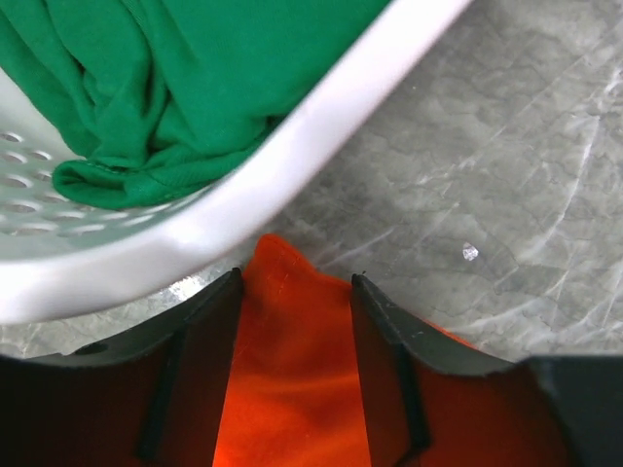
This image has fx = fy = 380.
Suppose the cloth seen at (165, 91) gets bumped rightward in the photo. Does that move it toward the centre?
yes
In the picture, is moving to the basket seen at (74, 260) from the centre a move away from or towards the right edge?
away from
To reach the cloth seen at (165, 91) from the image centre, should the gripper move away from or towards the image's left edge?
towards
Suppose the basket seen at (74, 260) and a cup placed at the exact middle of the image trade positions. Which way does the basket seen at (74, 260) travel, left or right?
right
